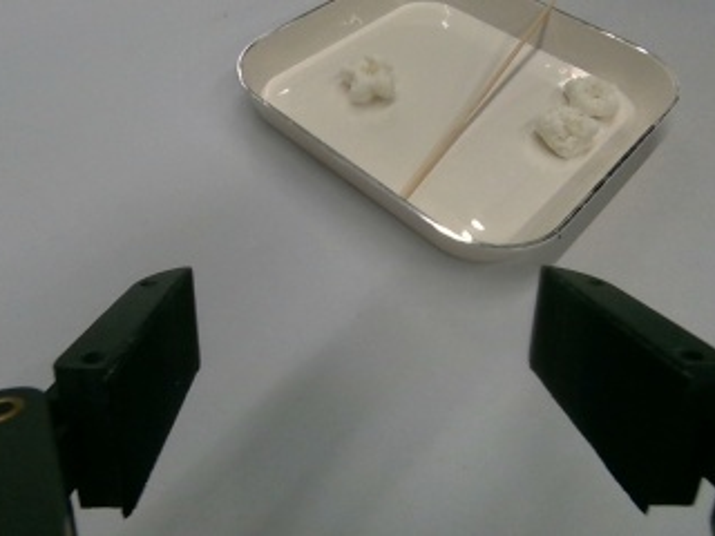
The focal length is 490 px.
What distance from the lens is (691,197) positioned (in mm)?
207

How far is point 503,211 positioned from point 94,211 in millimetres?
156

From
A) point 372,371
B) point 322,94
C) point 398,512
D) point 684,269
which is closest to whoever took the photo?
point 398,512

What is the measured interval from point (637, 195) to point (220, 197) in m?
0.168

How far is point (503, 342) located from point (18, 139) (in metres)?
0.209

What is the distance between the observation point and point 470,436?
0.473 ft

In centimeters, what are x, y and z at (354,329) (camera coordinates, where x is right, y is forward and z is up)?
(-0.1, 16.0, -2.0)

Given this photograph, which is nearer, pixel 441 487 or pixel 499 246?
pixel 441 487

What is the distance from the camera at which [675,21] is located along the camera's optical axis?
0.931ft

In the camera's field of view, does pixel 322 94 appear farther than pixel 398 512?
Yes

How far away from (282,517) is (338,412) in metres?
0.032

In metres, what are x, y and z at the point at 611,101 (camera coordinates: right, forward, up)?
(0.110, 0.221, 0.073)

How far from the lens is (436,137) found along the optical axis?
0.693 feet

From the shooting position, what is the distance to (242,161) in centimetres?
19.6

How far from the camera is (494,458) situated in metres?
0.142

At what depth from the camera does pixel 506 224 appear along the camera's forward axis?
18.8 cm

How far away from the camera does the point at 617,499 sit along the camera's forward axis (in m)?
0.139
